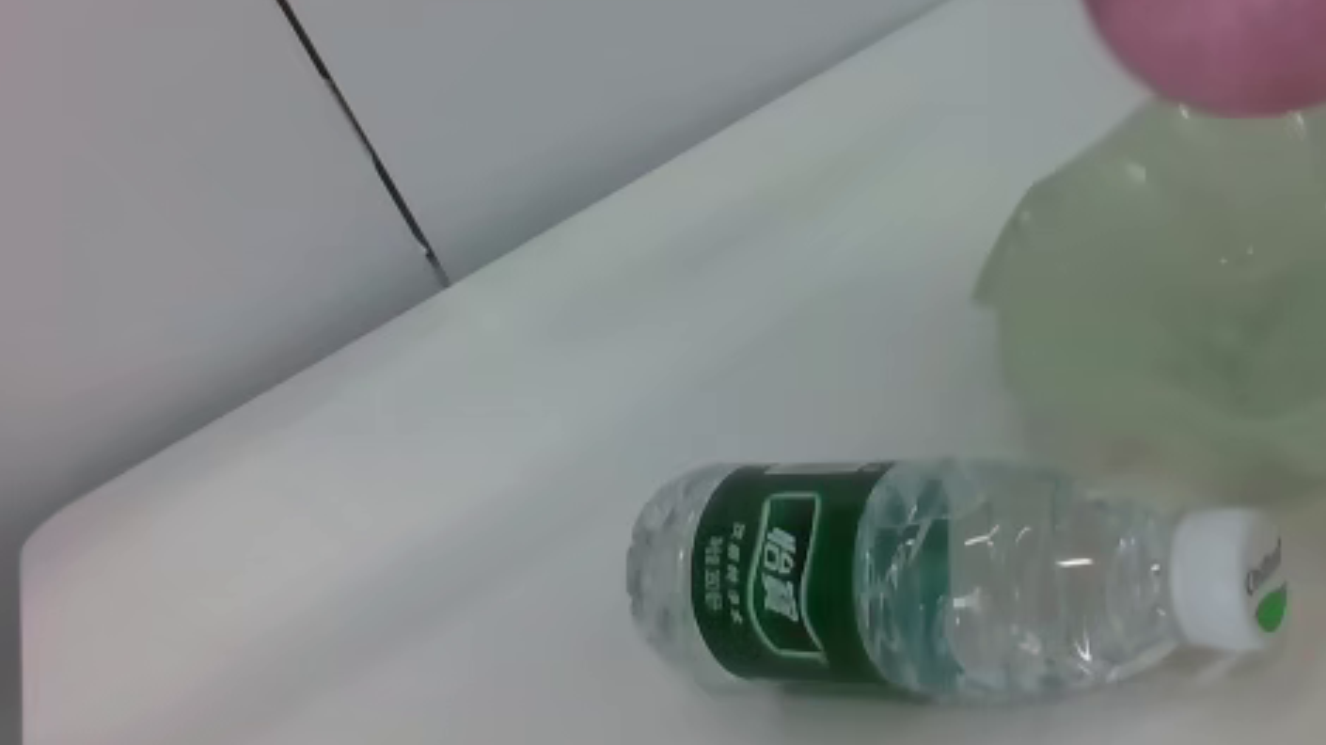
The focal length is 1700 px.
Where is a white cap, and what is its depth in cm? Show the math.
Location: (1225, 562)
Opposite edges: (1228, 509), (1228, 650)
Size in pixels = 650 - 509 = 141 px
Actual size ≈ 3.2 cm
Distance = focal length * actual size / size in pixels = 1700 * 3.2 / 141 = 38.6 cm
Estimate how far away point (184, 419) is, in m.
0.883
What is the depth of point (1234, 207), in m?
0.571
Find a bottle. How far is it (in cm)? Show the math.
Location: (943, 579)
Opposite edges: (956, 461), (956, 698)
Size in pixels = 698 - 461 = 237 px
Actual size ≈ 5.9 cm
Distance = focal length * actual size / size in pixels = 1700 * 5.9 / 237 = 42.3 cm
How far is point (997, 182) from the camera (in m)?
0.733
